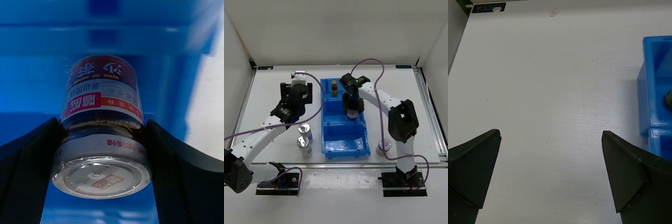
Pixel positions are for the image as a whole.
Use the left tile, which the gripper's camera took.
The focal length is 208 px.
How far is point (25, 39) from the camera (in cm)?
7.4
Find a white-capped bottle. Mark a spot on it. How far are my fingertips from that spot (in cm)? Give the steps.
Where the fingertips would meet: pixel (102, 123), depth: about 14.9 cm
White-capped bottle: pixel (101, 89), depth: about 12.8 cm
Ahead = object depth - fingertip depth = 12.8 - 14.9 = -2.1 cm
Right of the fingertips: about 0.0 cm
Down from the fingertips: about -2.3 cm
Total distance = sqrt(ahead^2 + right^2 + down^2) = sqrt((-2.1)^2 + 0.0^2 + (-2.3)^2) = 3.1 cm
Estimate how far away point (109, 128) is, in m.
0.11
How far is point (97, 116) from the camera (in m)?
0.11
